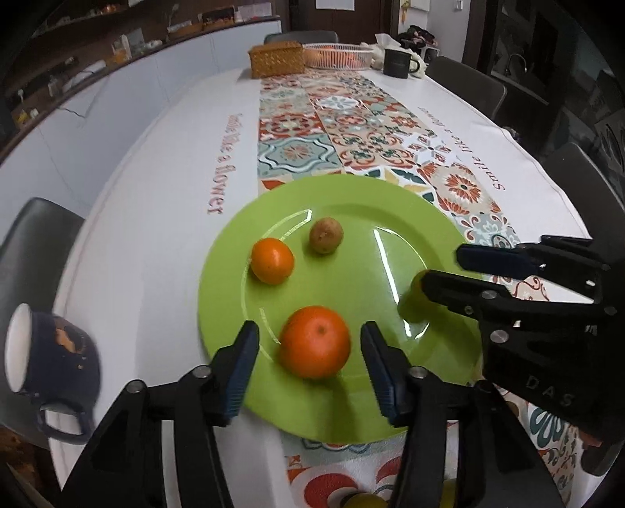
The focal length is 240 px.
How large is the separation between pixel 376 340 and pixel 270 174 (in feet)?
0.737

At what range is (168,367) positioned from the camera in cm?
15.0

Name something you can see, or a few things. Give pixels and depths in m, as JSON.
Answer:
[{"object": "brownish fruit", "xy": [326, 235], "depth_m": 0.175}, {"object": "green plate", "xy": [352, 195], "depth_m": 0.212}, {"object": "patterned tile runner", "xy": [336, 129], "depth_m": 0.317}]

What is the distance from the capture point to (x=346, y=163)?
266 mm

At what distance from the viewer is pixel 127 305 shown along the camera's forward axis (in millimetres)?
178

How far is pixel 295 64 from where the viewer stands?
517mm

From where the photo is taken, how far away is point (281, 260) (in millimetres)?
163

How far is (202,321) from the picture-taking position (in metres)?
0.148

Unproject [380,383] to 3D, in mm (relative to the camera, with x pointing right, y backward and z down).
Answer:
(26, -79, 44)

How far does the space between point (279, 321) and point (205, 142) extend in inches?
12.50

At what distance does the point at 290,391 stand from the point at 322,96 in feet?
1.662

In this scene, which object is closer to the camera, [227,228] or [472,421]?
[472,421]

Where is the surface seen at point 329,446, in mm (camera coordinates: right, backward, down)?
(12, -122, 116)

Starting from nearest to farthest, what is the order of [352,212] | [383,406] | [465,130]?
[383,406]
[352,212]
[465,130]

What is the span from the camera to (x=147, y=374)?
0.146 meters

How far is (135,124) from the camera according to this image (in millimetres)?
885

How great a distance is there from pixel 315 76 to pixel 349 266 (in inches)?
24.38

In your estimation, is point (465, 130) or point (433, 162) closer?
point (433, 162)
